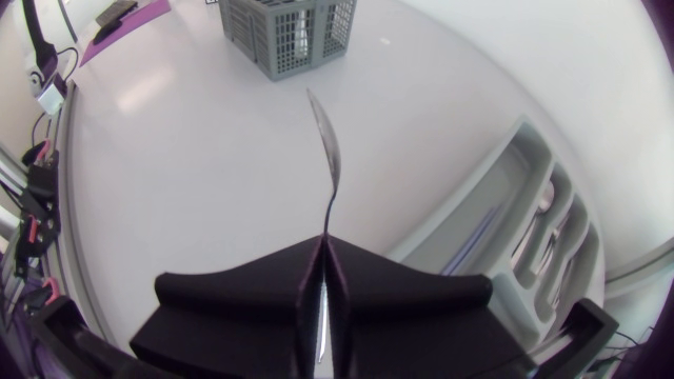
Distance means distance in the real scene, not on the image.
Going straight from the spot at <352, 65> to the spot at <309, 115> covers 5.2 inches.
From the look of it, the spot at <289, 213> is 9.3 inches from the camera.
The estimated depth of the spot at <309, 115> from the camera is 11.6 inches.
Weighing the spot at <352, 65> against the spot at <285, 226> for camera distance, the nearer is the spot at <285, 226>.
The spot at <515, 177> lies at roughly 11.2 inches from the camera.
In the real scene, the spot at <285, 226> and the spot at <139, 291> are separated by 7.2 inches, point to point.
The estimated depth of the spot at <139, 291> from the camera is 6.9 inches.
